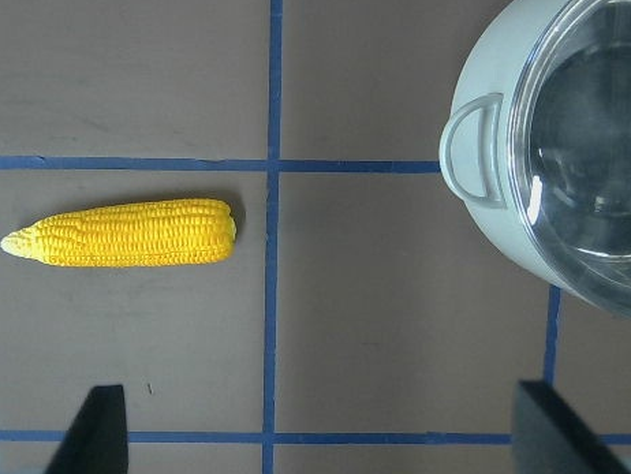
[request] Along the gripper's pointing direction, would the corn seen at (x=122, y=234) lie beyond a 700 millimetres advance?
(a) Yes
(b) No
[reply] b
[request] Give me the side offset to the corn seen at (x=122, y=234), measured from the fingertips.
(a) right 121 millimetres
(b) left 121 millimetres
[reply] b
